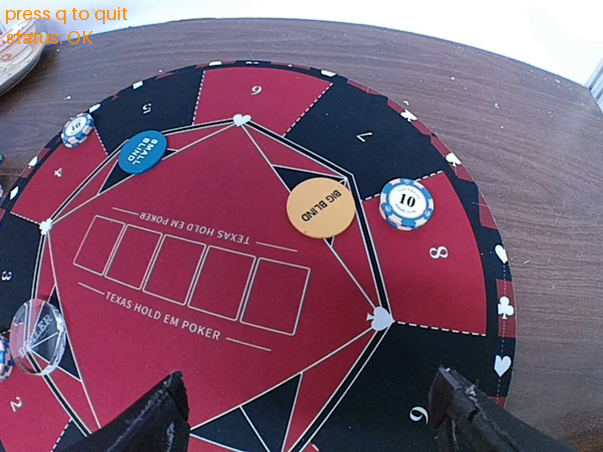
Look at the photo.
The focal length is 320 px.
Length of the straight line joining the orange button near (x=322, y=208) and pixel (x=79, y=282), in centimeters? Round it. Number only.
20
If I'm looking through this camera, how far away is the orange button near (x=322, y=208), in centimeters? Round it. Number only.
23
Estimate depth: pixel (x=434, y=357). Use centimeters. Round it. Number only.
18
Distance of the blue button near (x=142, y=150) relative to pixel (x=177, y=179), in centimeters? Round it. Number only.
5
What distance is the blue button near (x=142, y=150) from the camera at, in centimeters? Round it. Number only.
26
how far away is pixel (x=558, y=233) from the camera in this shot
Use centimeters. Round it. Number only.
22
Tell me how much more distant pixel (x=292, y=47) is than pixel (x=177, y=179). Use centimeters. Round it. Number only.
9
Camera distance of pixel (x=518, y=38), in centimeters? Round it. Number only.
34
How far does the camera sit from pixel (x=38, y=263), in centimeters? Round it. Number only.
21
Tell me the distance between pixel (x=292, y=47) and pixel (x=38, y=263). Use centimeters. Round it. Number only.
35
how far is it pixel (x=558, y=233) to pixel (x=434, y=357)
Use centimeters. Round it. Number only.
17
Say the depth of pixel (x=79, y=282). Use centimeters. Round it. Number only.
20
